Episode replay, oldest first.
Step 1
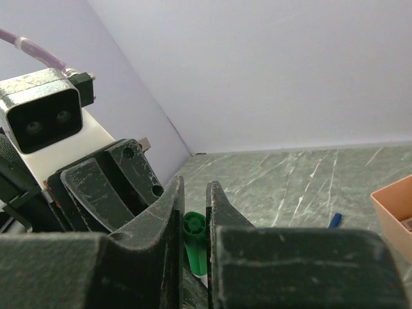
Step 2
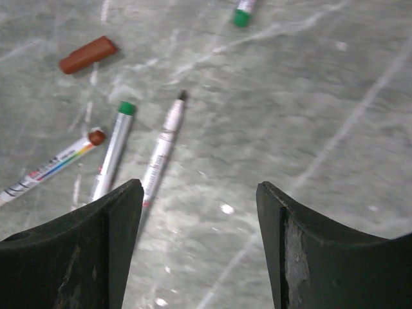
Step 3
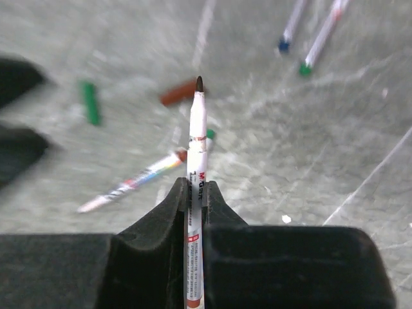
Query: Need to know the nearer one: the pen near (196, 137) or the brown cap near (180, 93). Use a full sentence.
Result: Checking the pen near (196, 137) against the brown cap near (180, 93), the one with less depth is the pen.
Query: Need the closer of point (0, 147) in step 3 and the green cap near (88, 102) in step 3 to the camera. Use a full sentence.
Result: Between point (0, 147) in step 3 and the green cap near (88, 102) in step 3, the one that comes first in depth is point (0, 147) in step 3.
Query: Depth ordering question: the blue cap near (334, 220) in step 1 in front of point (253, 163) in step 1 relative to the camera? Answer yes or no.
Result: Yes
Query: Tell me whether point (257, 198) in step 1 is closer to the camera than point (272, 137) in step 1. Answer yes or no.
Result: Yes
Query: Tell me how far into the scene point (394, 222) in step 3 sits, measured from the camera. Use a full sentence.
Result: The distance between the lens and point (394, 222) in step 3 is 223 mm.
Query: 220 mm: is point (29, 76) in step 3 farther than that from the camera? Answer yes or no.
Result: No
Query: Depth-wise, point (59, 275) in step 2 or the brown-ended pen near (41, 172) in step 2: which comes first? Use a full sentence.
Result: Between point (59, 275) in step 2 and the brown-ended pen near (41, 172) in step 2, the one closer to the camera is point (59, 275) in step 2.
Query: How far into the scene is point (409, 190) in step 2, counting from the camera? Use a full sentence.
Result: The distance between the lens and point (409, 190) in step 2 is 178 mm.
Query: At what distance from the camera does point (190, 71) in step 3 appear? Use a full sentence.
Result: Seen from the camera, point (190, 71) in step 3 lies at a depth of 259 mm.
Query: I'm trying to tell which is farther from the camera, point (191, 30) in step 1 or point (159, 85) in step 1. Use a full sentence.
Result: In terms of distance to the camera, between point (191, 30) in step 1 and point (159, 85) in step 1 the larger belongs to point (159, 85) in step 1.
